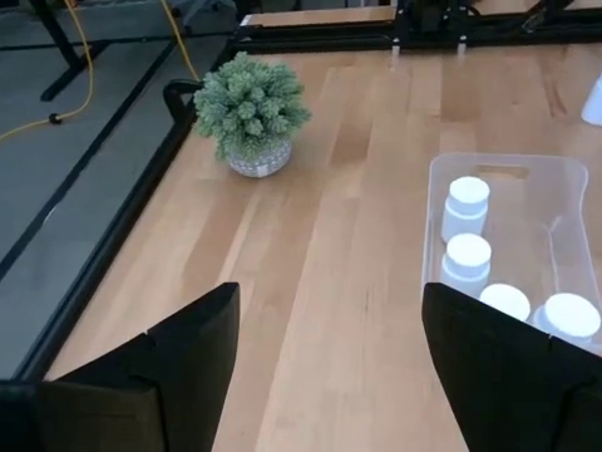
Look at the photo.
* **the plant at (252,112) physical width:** 14.0 centimeters
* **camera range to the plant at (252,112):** 48.2 centimeters
